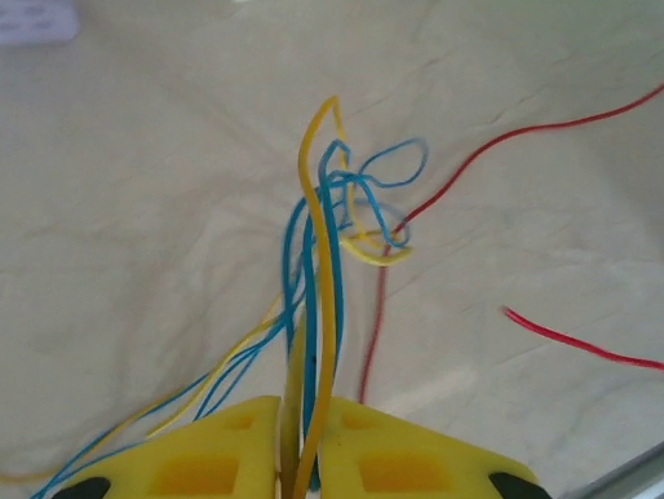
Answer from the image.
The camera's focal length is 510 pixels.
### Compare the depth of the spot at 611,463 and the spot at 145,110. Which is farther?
the spot at 611,463

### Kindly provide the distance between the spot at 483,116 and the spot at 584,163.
8.0 cm

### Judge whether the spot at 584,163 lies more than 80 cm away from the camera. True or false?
false

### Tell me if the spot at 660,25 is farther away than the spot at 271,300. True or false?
true

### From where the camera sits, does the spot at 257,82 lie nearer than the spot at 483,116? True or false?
true

